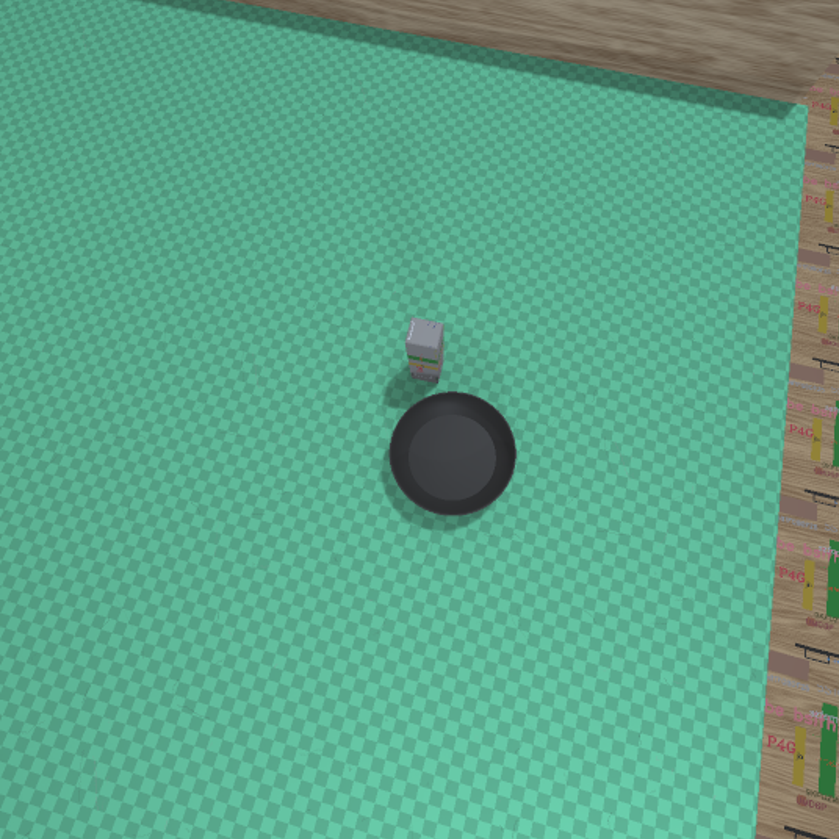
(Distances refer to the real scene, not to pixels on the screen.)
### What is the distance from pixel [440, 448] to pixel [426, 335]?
9.7 cm

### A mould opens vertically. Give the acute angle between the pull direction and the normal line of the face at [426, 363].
90 degrees

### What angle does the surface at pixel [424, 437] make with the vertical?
89 degrees

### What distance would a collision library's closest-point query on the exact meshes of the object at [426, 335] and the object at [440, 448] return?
1.8 cm

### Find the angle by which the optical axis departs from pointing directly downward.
17 degrees

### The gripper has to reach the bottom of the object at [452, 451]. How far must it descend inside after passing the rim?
2.0 cm

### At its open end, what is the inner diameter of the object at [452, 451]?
10.0 cm

